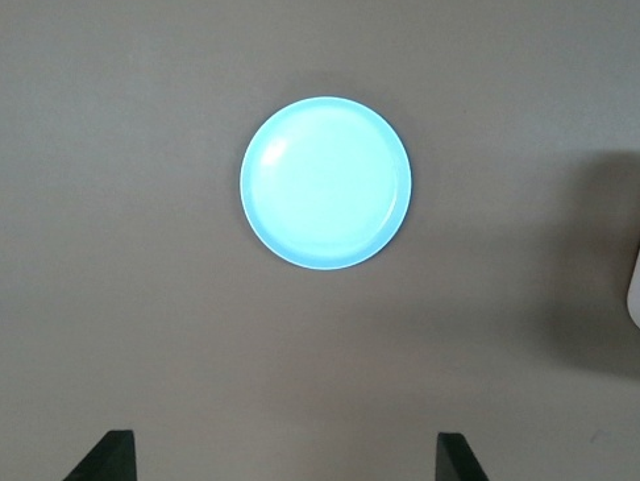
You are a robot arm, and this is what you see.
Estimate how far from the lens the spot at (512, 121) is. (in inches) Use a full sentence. The spot at (512, 121) lies at roughly 22.4 in from the camera.
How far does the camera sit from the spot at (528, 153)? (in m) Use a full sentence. The z-distance from the camera to the spot at (528, 153) is 0.571 m.
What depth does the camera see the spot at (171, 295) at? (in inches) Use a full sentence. Looking through the camera, the spot at (171, 295) is about 23.5 in away.
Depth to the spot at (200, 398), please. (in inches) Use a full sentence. In camera coordinates, the spot at (200, 398) has a depth of 24.1 in.
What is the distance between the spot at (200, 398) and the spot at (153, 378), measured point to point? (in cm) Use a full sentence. Taking depth into account, the spot at (200, 398) and the spot at (153, 378) are 6.2 cm apart.
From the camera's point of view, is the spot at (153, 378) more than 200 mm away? Yes.
